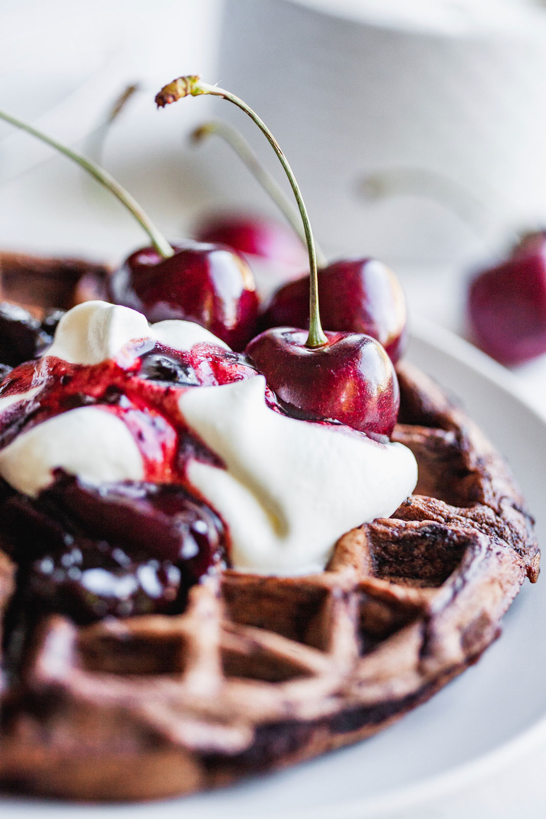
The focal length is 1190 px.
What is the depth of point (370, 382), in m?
0.176
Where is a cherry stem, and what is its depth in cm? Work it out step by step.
Position in the image: (202, 87)
Endpoints: (195, 74), (325, 342)
Span in pixels = sqrt((325 - 195)^2 + (342 - 74)^2) = 298 px
Physical span: about 4.4 cm
Depth = focal length * physical span / span in pixels = 1190 * 4.4 / 298 = 17.6 cm
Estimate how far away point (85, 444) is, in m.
0.157
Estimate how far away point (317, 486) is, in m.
0.163
